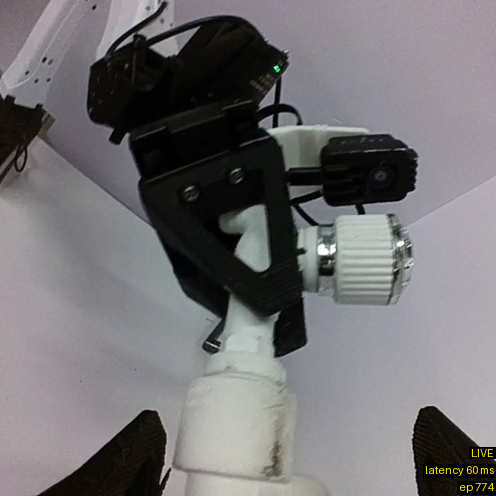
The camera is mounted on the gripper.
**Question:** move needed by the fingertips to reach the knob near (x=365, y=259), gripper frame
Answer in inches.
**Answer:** 1.0 inches to the right; 1.0 inches up; 2.1 inches forward.

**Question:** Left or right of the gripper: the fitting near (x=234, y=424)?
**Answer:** Left.

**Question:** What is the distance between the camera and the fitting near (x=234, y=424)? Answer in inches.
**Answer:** 3.5 inches.

